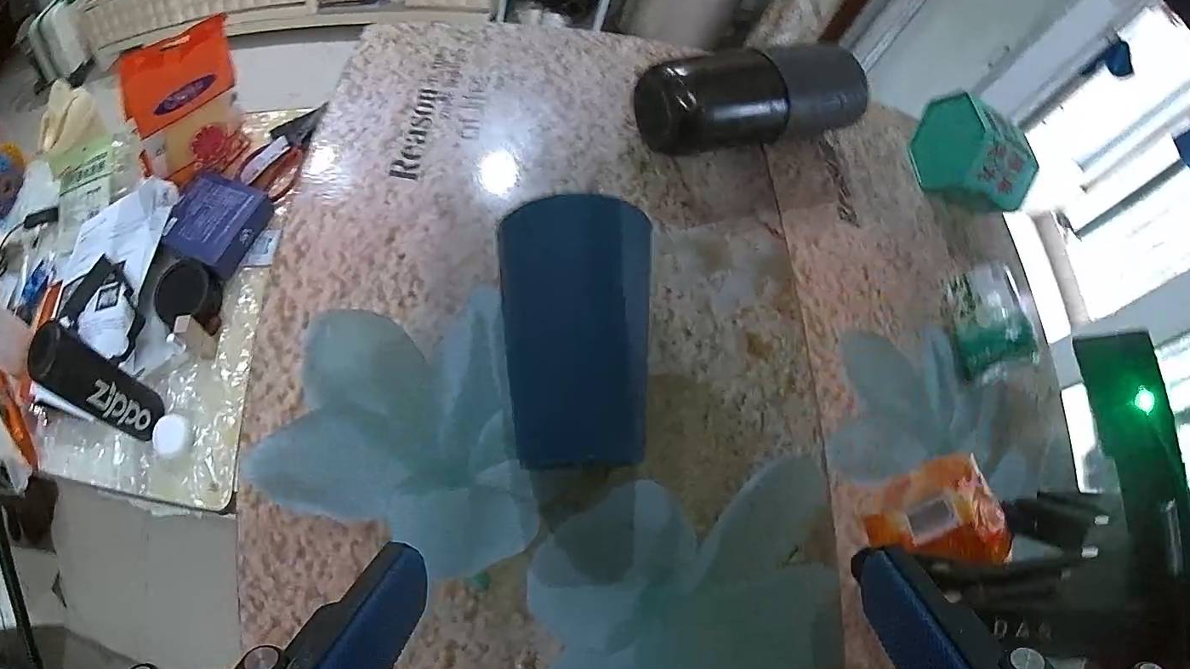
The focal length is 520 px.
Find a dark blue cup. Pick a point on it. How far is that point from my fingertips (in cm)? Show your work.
Where the fingertips would meet: at (650, 534), depth ≈ 13.1 cm
Dark blue cup: at (575, 257), depth ≈ 21.0 cm
Ahead = object depth - fingertip depth = 21.0 - 13.1 = 7.9 cm
Right of the fingertips ≈ -3.1 cm
Down from the fingertips ≈ -9.3 cm
Total distance = √(ahead² + right² + down²) = √(7.9² + (-3.1)² + (-9.3)²) = 12.6 cm
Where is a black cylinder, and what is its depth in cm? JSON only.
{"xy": [745, 96], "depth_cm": 28.7}
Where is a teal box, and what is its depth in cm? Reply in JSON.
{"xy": [971, 157], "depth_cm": 34.9}
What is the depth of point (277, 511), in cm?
20.2
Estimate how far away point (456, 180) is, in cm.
28.0
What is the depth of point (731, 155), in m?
0.35
